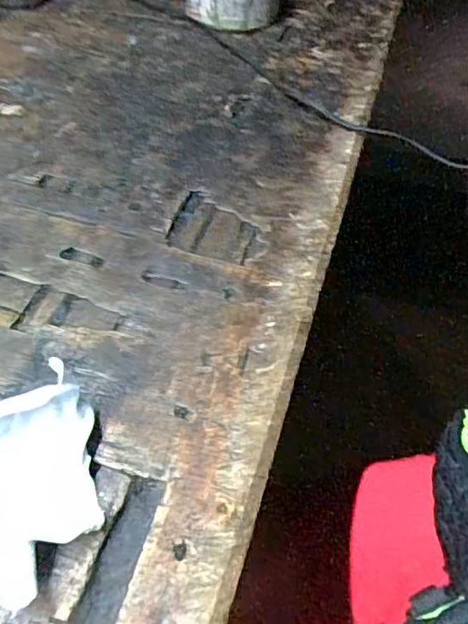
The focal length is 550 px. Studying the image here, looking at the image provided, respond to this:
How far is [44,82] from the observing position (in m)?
0.49

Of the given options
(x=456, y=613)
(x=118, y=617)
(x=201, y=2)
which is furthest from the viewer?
(x=201, y=2)

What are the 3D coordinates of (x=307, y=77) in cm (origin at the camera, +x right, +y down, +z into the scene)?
(7.2, -22.9, 52.0)

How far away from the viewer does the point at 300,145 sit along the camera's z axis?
441 mm

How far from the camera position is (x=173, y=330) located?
0.32 m

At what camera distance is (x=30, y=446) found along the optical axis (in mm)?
258

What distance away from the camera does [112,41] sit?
54.8cm

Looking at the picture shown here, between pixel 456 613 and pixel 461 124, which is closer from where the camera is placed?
pixel 456 613

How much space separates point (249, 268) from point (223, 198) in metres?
0.07

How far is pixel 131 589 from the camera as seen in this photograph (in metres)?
0.24

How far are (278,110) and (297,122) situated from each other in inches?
0.96

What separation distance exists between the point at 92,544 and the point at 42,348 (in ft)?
0.37

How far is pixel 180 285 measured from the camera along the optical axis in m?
0.34

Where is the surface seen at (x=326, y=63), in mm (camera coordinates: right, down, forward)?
(95, -254, 543)

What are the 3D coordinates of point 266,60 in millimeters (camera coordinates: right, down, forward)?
(33, -253, 530)

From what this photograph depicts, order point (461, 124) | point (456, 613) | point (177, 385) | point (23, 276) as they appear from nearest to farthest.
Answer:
point (456, 613), point (177, 385), point (23, 276), point (461, 124)

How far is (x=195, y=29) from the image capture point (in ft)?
1.86

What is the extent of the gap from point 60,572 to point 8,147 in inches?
12.84

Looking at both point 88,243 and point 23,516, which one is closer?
point 23,516

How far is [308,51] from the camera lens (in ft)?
1.81

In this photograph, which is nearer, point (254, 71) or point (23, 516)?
point (23, 516)

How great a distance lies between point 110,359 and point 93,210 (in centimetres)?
12.9

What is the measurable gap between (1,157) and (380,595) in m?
0.41
